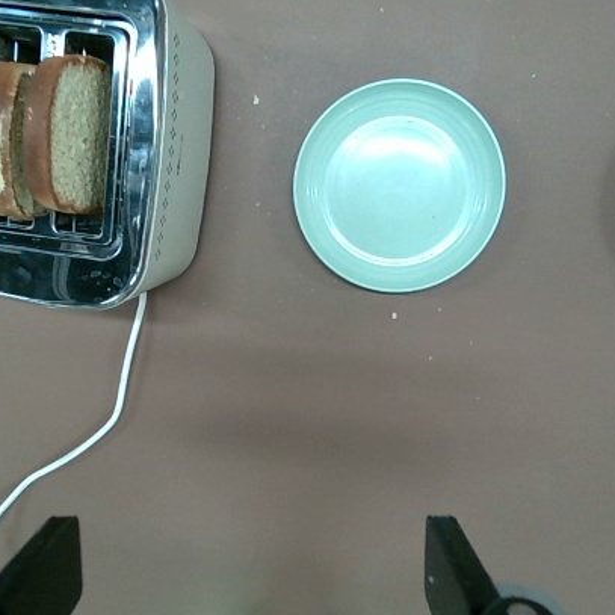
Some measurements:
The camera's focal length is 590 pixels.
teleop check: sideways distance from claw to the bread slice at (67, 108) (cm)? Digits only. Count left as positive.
+13.8
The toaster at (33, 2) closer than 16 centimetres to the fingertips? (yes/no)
No.
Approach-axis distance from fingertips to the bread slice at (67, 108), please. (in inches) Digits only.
9.2
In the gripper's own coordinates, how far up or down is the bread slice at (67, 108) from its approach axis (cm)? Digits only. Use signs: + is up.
+17.3
